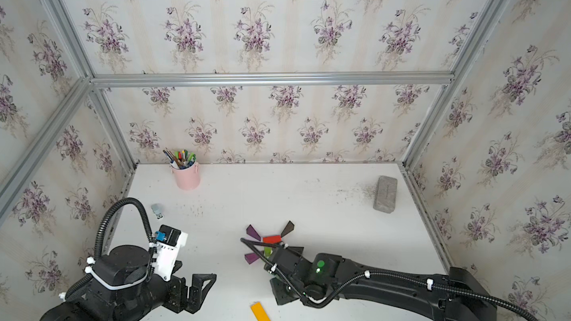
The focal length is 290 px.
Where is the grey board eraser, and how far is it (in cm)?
(386, 190), 110.4 cm
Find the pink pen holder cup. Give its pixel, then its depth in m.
(186, 182), 1.129 m
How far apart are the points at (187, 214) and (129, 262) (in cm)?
64.6
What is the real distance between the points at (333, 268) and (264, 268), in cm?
15.4
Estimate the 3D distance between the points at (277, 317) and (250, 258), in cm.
19.2
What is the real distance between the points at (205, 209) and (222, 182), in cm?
14.1
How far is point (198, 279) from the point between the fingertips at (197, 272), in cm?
10.3
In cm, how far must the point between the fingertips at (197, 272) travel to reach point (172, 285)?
10.4
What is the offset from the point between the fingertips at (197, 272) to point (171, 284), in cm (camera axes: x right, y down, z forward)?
-2.2, -0.7, -10.2
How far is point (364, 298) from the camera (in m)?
0.527
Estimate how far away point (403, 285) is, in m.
0.477
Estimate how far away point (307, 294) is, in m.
0.579
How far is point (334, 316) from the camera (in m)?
0.848
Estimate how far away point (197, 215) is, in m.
1.058
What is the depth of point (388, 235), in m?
1.015
